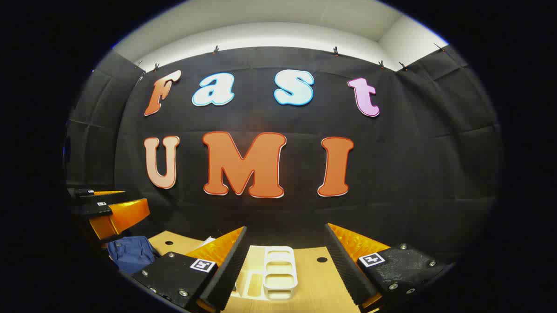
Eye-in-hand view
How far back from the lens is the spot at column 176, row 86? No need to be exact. About 59 cm.
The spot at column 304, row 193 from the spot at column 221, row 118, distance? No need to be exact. About 49 cm.
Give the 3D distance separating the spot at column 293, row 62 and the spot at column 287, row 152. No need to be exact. About 52 cm.
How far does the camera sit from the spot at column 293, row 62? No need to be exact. About 60 cm.
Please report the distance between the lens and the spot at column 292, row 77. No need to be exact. About 59 cm.
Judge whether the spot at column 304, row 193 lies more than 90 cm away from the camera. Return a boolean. False
